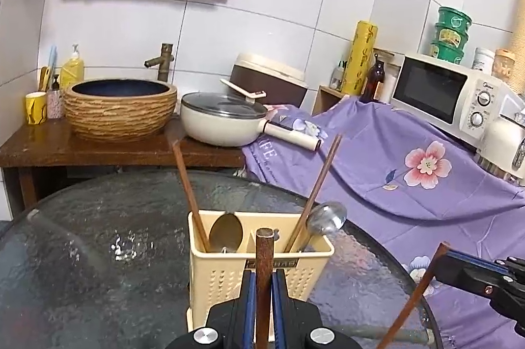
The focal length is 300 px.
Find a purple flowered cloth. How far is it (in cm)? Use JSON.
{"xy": [408, 186], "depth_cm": 85.5}
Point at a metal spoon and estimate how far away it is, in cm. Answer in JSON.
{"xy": [226, 234], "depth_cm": 32.6}
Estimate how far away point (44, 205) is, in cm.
48.7
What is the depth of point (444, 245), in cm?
16.4
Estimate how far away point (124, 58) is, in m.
1.003
